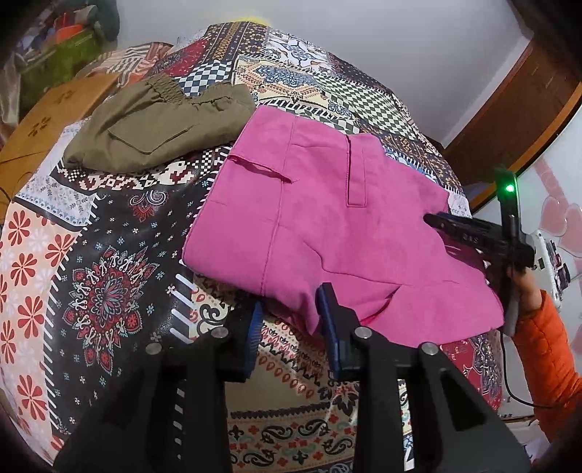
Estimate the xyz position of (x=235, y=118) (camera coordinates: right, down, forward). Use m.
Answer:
(-0.057, -0.116, 0.198)

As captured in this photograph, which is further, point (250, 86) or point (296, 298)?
point (250, 86)

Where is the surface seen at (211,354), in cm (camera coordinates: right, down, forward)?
(-2.8, 4.2, 6.6)

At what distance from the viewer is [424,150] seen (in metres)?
0.43

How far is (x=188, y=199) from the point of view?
17.8 cm

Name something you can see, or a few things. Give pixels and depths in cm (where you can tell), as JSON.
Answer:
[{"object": "patterned bedspread", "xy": [109, 255], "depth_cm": 13.9}, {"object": "cardboard box", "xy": [47, 124]}, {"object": "orange sleeve", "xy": [546, 349]}]

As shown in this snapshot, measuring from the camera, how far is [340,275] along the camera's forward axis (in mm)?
144

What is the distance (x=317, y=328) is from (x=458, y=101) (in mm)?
2418

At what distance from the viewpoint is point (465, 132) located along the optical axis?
1557 mm

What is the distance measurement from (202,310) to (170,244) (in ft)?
0.19

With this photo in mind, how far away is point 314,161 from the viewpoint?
7.13 inches

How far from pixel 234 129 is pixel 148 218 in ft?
0.39

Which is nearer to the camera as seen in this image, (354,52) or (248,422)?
(248,422)

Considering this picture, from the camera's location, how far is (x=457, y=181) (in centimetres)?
39.9

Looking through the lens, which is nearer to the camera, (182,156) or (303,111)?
(182,156)

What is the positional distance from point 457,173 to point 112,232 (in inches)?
95.75

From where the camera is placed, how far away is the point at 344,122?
1.072ft

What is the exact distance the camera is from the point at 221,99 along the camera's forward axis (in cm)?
26.0
